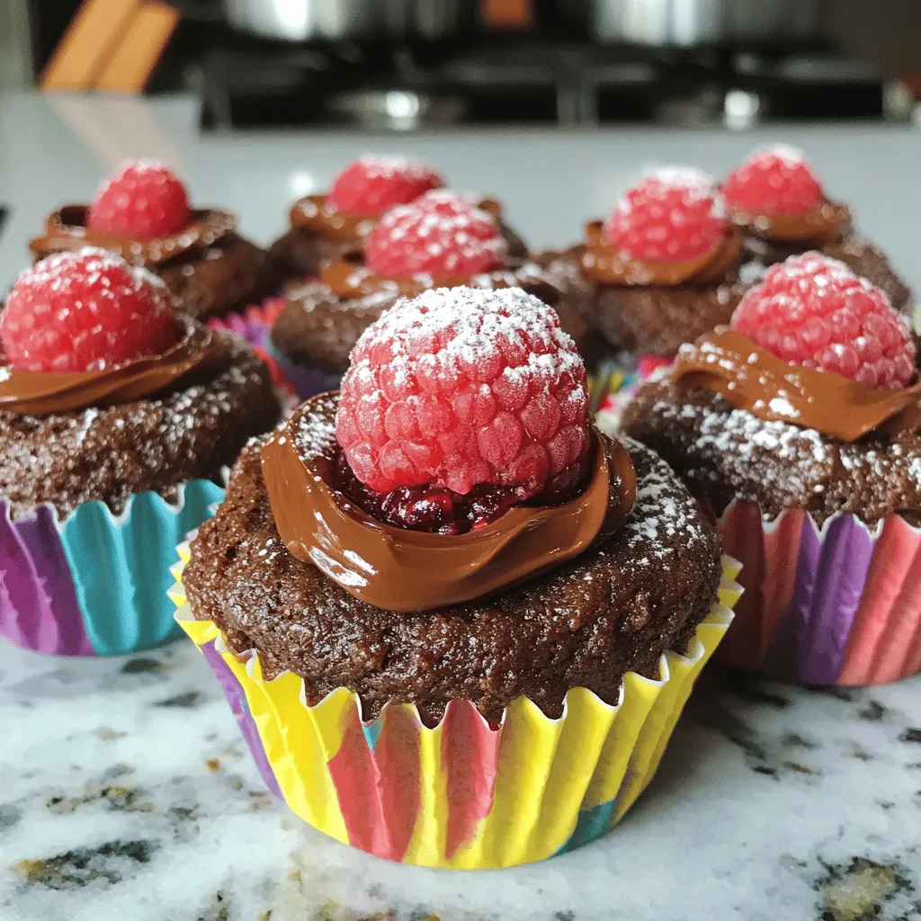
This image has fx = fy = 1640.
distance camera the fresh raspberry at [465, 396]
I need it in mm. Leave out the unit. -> 180
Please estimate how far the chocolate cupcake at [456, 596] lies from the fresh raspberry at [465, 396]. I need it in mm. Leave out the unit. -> 22
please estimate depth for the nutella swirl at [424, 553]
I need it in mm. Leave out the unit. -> 182
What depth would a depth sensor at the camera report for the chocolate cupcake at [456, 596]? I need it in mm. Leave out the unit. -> 183
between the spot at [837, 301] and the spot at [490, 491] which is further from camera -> spot at [837, 301]
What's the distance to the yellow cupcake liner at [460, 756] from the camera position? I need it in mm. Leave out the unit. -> 192
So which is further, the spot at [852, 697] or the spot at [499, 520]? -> spot at [852, 697]
